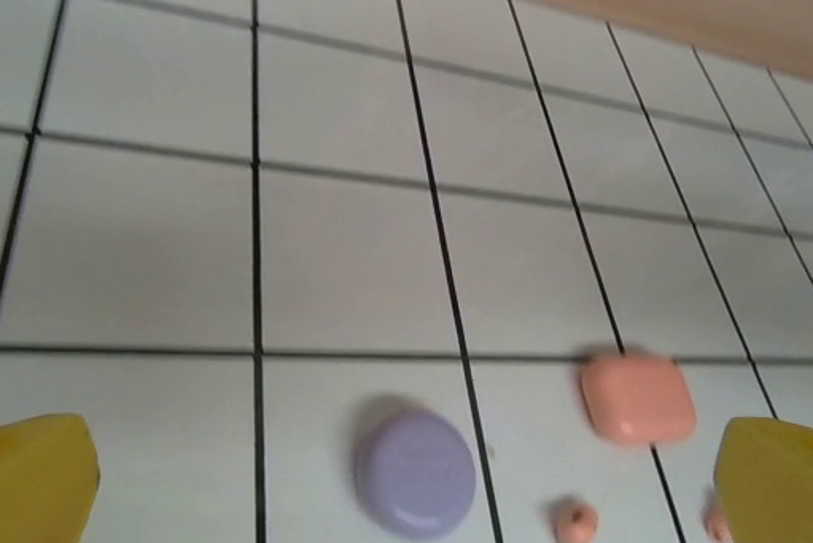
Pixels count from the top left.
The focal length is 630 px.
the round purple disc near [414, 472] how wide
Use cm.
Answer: About 4.7 cm.
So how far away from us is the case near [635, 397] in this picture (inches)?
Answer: It's about 12.0 in away.
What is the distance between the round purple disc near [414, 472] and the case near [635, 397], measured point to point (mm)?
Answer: About 126 mm, straight-line.
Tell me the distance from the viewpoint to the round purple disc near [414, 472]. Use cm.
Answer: Close to 24.3 cm.
